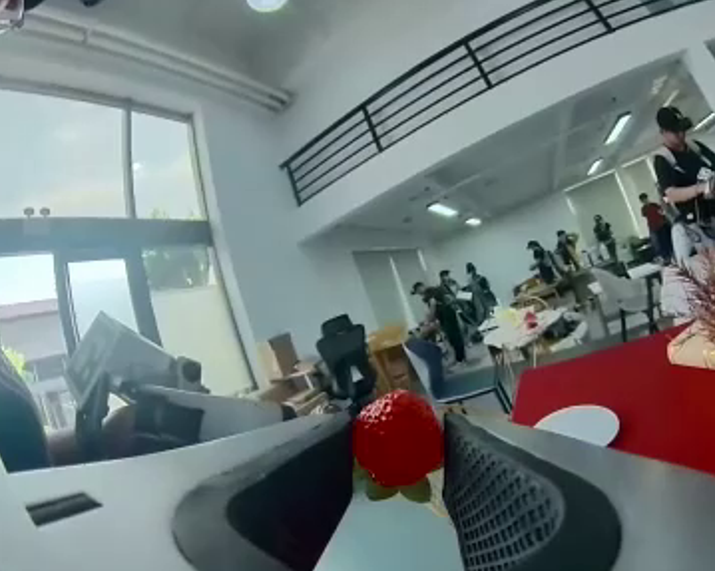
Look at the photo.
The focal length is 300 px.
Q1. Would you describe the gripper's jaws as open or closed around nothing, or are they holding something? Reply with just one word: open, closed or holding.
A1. Holding

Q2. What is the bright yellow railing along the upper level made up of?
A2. The railing is black, with horizontal bars.

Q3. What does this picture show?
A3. A gripper holds a red strawberry in a bright, high-ceilinged room where several people are working among tables and chairs.

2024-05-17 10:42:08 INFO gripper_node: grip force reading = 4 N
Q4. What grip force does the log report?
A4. 4 N

Q5. Measure the red strawberry at pixel (397, 438) to the white plate at pixel (576, 424), straight line.
A5. 0.53 m

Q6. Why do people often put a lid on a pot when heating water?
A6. It keeps the heat in so the water boils sooner.

